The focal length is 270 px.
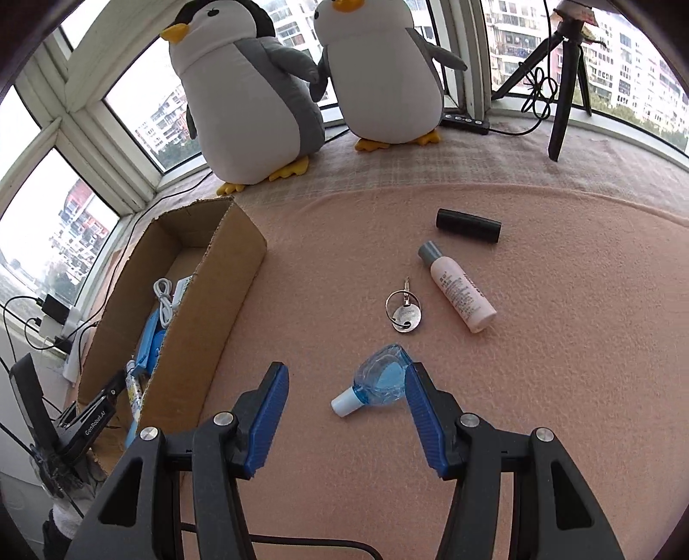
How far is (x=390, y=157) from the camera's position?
10.69 inches

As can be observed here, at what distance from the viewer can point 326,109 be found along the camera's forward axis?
349 mm

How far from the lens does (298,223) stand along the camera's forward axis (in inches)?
10.04

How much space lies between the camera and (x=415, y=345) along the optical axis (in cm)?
16.6

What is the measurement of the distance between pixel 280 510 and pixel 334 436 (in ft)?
0.230

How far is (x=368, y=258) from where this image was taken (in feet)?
0.688

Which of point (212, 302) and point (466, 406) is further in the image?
point (212, 302)

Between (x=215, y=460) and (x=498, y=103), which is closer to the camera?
(x=215, y=460)

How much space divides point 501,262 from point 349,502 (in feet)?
0.639

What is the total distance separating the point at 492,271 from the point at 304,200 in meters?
0.200

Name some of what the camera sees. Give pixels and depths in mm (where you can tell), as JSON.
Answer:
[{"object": "black cylinder", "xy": [468, 225], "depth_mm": 182}, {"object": "tripod", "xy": [568, 77]}, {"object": "key ring", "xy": [404, 310]}, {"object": "small blue bottle", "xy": [381, 381], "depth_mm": 148}, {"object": "box", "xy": [207, 302], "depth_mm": 181}, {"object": "pink bottle", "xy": [459, 289], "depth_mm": 155}]

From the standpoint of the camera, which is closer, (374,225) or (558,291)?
(558,291)

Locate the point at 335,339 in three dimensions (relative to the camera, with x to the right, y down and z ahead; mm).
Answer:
(-8, 28, 185)

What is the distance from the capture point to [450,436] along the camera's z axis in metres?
0.069

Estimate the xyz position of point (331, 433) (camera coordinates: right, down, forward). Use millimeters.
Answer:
(-9, 85, 155)

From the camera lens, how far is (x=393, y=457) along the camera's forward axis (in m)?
0.137

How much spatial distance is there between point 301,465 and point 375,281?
0.141 meters

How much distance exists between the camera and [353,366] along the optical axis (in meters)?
0.172
